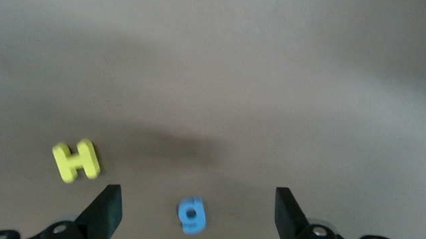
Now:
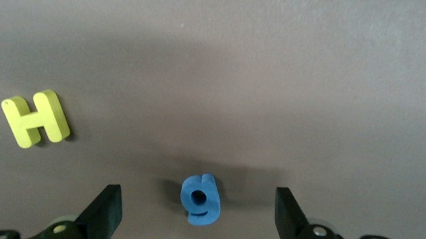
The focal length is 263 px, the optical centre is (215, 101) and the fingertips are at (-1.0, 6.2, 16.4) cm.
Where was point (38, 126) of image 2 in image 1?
[79, 166]
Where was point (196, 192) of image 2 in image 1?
[189, 210]
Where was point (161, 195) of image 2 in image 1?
[164, 212]
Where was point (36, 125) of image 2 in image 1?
[77, 166]
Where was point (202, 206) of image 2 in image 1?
[193, 220]
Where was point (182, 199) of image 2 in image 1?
[179, 215]
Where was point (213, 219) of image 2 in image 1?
[201, 229]
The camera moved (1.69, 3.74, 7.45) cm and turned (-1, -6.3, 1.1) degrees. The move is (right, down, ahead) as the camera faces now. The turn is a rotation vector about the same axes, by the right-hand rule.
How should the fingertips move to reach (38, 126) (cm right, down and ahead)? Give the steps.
Match in image 1: (79, 166)
Lens distortion: small
Without the rotation = (79, 166) rotated by (1, 6.3, -1.1) degrees = (115, 160)
Disparity in x = 115 - 38 = 77 px
Pixels from centre = 115 - 215 = -100 px
Depth = (focal length · move right - pixels from centre · move ahead) / disparity = (263 · 1.69 - (-100) · 7.45) / 77 = (444.47 - (-745)) / 77 = 1189.47 / 77 = 15.4 cm
Right of the camera ≈ -10.5 cm
Down from the camera ≈ 1.5 cm
Offset = (right, down, depth) - fingertips = (-10.5, 1.5, 15.4) - (-1.0, 6.2, 16.4) = (-9.5, -4.7, -1.0) cm
Would the fingertips close on that exact spot? no
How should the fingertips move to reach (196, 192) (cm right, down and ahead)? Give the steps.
Match in image 1: (189, 210)
Lens distortion: small
Without the rotation = (189, 210) rotated by (1, 6.3, -1.1) degrees = (220, 204)
Disparity in x = 220 - 196 = 24 px
Pixels from centre = 220 - 215 = 5 px
Depth = (focal length · move right - pixels from centre · move ahead) / disparity = (263 · 1.69 - 5 · 7.45) / 24 = (444.47 - 37.25) / 24 = 407.22 / 24 = 17.0 cm
Right of the camera = (x - centre x) · depth / focal length = (196 - 215) · 17.0 / 263 = -1.2 cm
Down from the camera = (y - centre y) · depth / focal length = (192 - 101) · 17.0 / 263 = 5.9 cm
Offset = (right, down, depth) - fingertips = (-1.2, 5.9, 17.0) - (-1.0, 6.2, 16.4) = (-0.2, -0.3, 0.6) cm
Would the fingertips close on that exact spot? maybe
